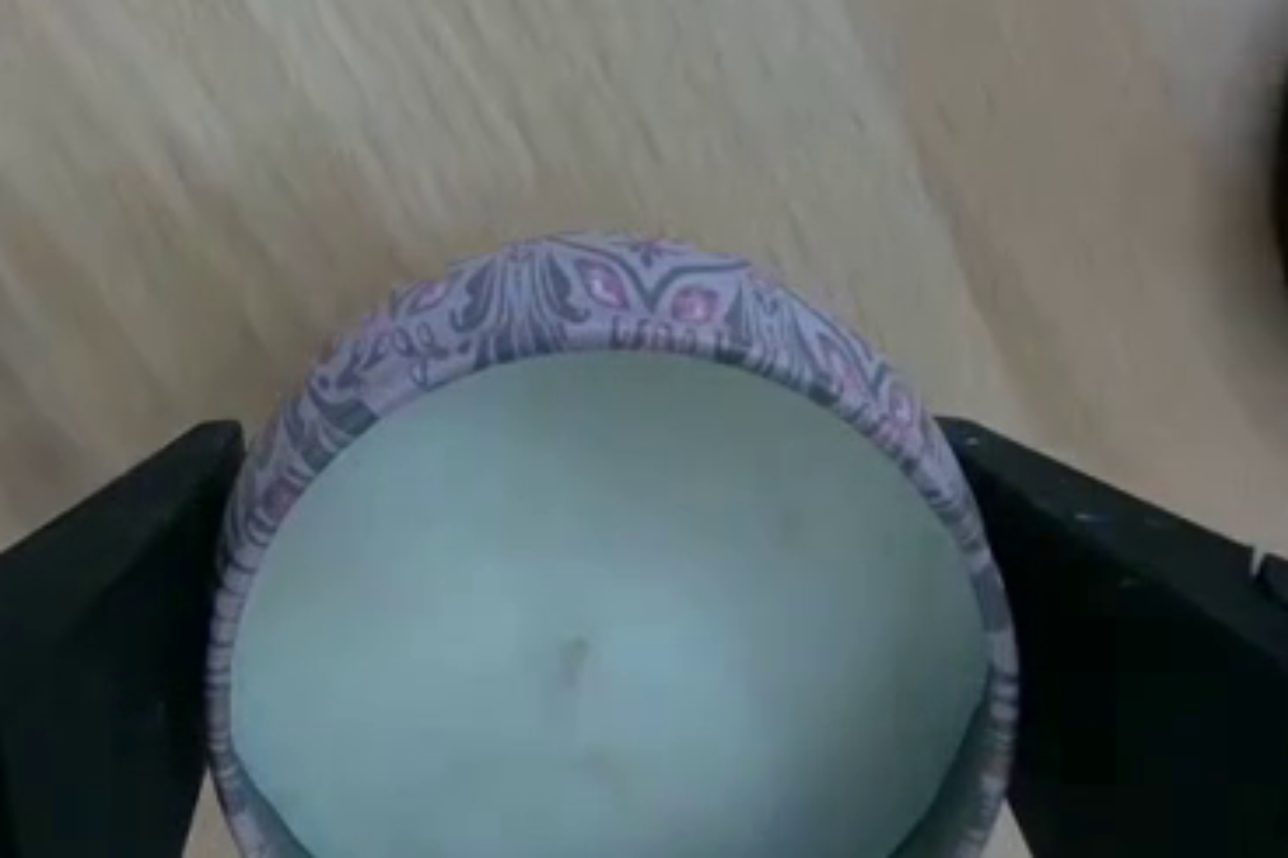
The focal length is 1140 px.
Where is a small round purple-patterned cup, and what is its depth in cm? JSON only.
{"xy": [614, 691], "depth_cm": 9.0}
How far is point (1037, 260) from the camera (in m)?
0.112
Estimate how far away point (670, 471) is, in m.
0.085
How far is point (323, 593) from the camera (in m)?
0.085
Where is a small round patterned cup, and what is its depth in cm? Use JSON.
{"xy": [582, 292], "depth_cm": 8.0}
